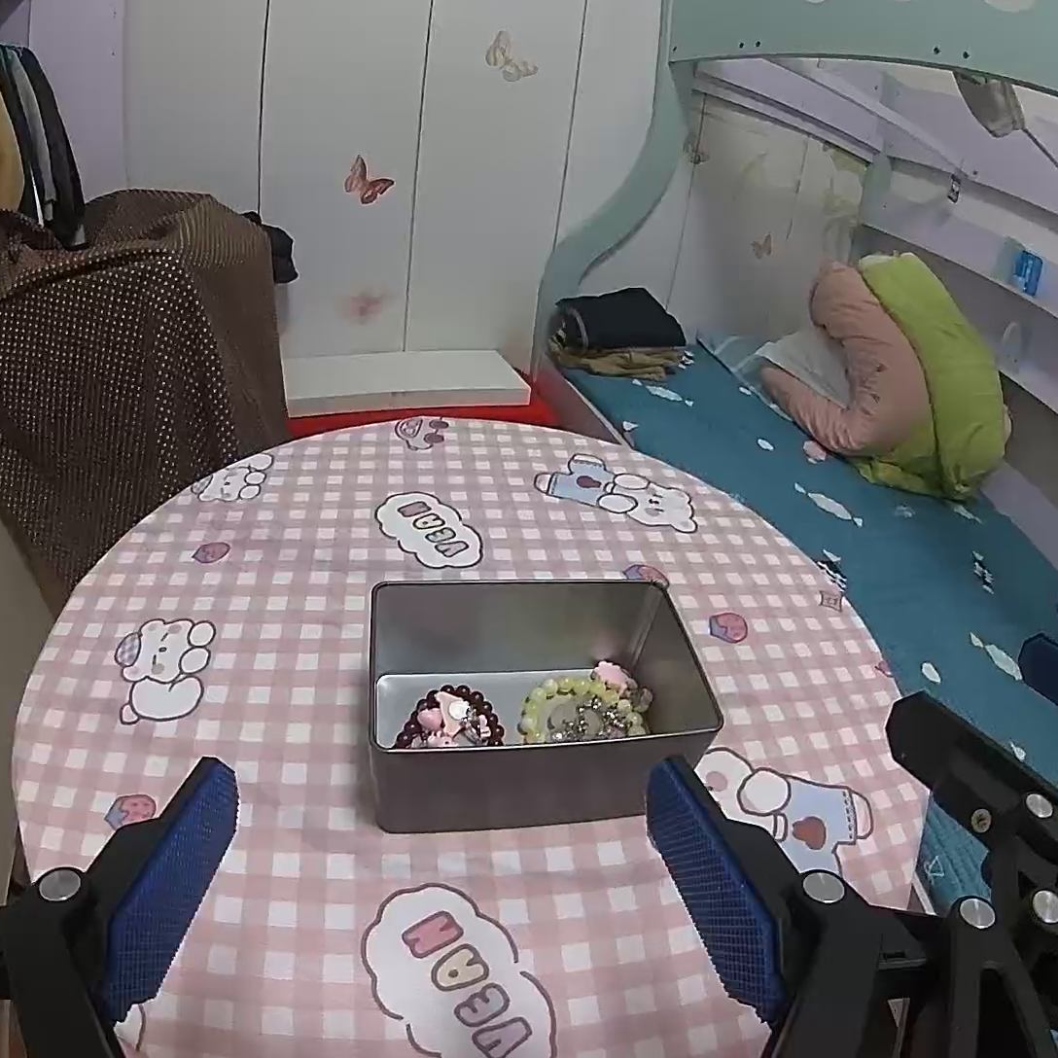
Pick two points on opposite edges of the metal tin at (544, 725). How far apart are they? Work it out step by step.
Real span ≈ 11.6 cm
Edges: (543, 582), (545, 825)
Span in the image = sqrt((545 - 543)^2 + (825 - 582)^2) = 243 px
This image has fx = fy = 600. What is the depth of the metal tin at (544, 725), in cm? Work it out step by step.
Depth = focal length * real span / span in the image = 600 * 11.6 / 243 = 28.6 cm
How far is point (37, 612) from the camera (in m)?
1.002
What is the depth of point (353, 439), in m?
0.530
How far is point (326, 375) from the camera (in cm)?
146.6
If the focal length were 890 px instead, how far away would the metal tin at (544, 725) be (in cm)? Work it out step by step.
Depth = focal length * real span / span in the image = 890 * 11.6 / 243 = 42.5 cm
